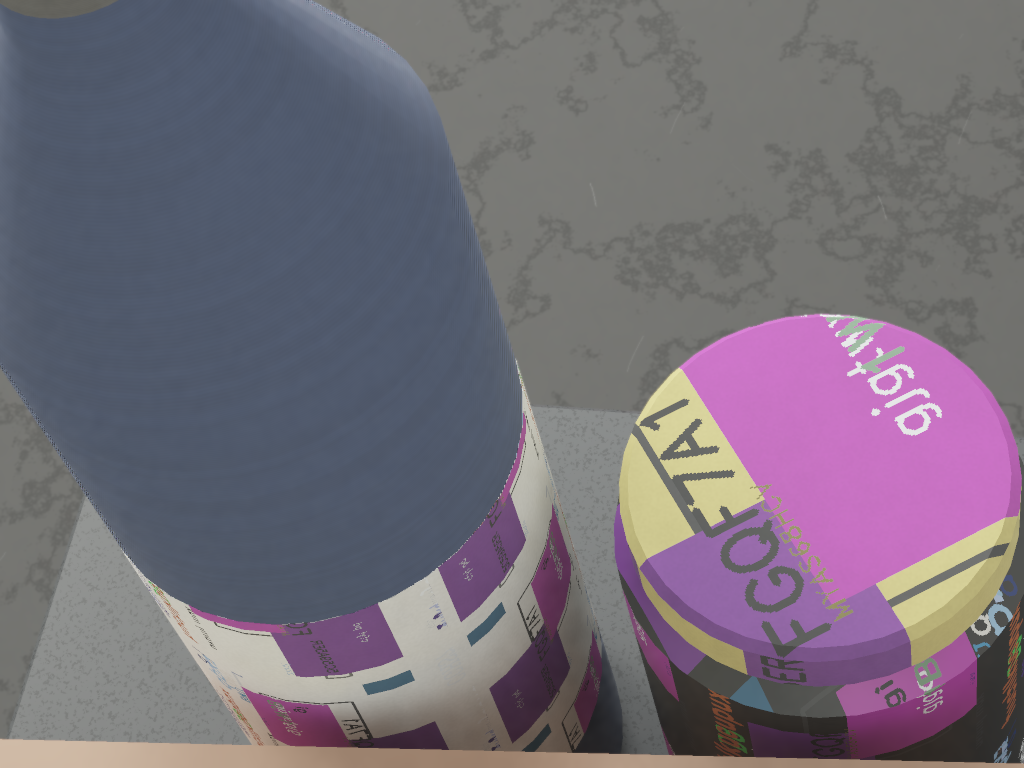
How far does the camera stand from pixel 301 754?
1.470 ft

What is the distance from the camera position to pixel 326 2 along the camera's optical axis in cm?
161.5

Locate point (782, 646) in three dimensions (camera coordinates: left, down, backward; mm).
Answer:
(-51, 50, -421)

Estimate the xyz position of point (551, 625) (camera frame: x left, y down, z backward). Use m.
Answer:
(-0.009, 0.052, -0.482)

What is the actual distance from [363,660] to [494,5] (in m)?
1.191

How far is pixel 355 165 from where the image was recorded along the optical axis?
0.358 meters

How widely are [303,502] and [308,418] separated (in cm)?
2.4

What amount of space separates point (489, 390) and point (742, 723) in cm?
9.0

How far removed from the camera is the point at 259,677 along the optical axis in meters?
0.450

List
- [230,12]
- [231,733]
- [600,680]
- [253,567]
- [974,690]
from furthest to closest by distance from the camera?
[231,733], [600,680], [974,690], [253,567], [230,12]

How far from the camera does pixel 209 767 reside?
45.0 cm

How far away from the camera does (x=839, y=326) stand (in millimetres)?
457

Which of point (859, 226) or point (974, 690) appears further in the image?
point (859, 226)

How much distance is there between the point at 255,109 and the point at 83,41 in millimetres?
30

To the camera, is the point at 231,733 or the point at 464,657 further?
the point at 231,733

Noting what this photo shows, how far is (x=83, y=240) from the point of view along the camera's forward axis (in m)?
0.347

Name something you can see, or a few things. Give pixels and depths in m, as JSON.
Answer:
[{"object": "jar", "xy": [827, 549], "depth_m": 0.430}]

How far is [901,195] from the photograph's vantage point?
1437 mm
